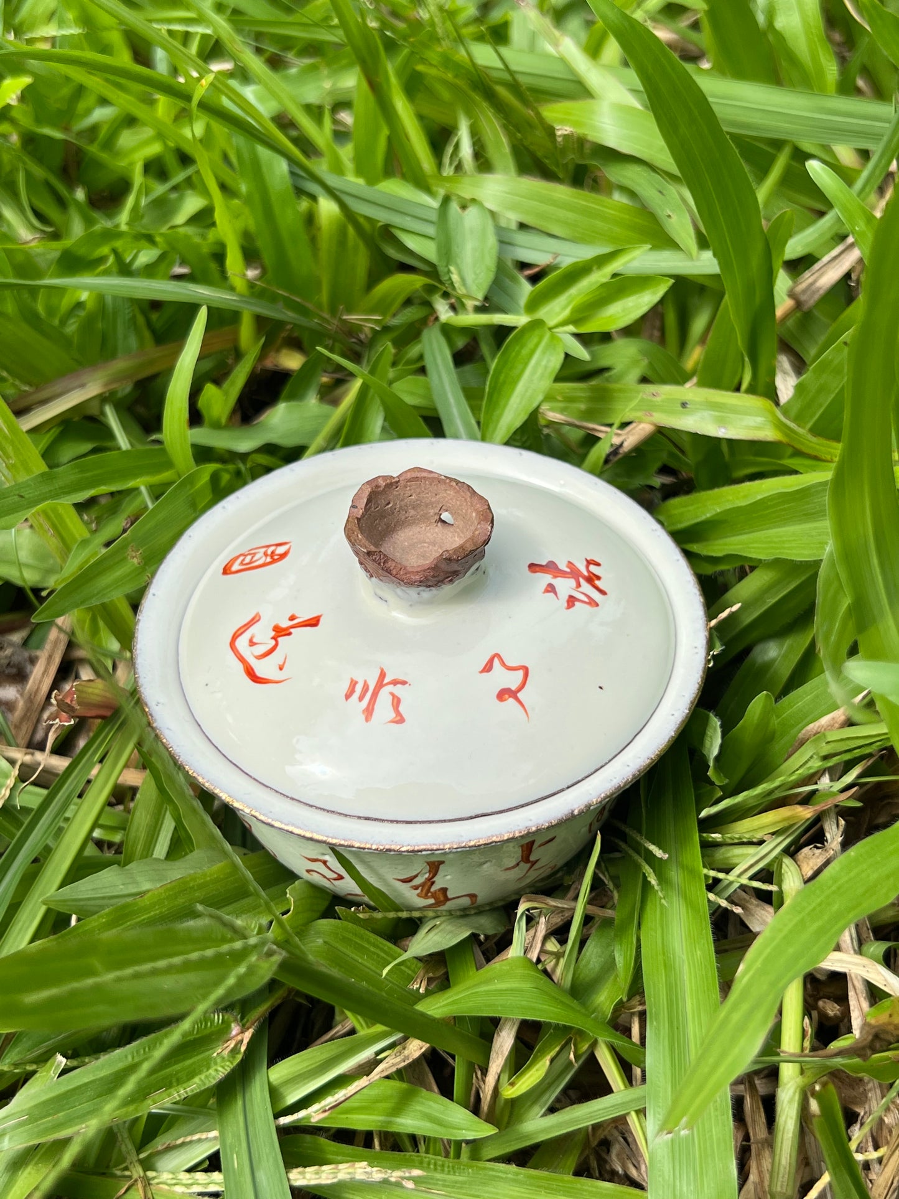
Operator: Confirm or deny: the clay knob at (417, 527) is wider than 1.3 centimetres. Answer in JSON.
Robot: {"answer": true}
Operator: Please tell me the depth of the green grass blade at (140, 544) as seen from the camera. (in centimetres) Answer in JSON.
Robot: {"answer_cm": 30.5}
